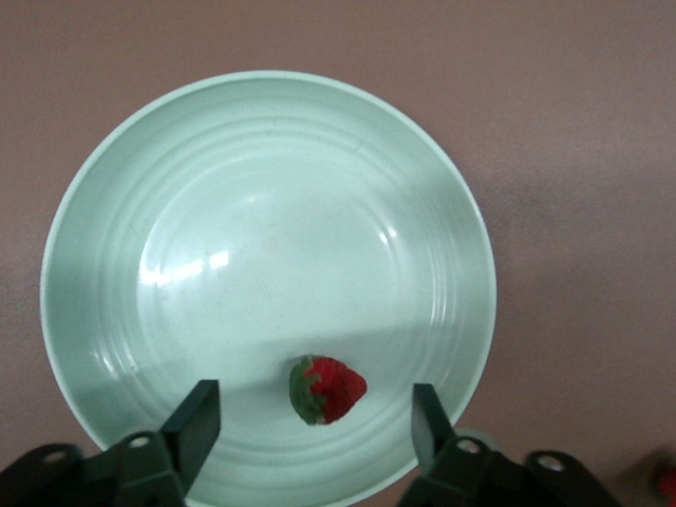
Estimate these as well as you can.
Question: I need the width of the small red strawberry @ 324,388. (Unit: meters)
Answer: About 0.031 meters across.

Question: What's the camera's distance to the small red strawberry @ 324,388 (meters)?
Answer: The small red strawberry @ 324,388 sits about 0.180 meters away.

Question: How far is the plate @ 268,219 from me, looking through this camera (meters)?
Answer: Maybe 0.199 meters.

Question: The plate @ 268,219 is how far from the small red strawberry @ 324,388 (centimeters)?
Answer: The distance is about 8.3 centimeters.

